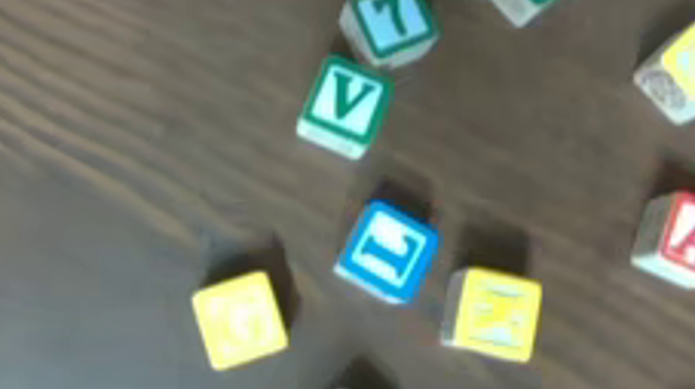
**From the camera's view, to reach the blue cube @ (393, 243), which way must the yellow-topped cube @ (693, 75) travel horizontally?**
left

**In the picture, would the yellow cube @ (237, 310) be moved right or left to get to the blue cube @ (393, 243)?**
right

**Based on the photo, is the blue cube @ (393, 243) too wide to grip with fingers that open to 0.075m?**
no

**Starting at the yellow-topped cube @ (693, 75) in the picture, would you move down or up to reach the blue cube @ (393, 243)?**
down

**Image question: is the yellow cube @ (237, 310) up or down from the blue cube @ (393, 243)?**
down

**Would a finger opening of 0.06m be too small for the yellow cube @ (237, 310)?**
no

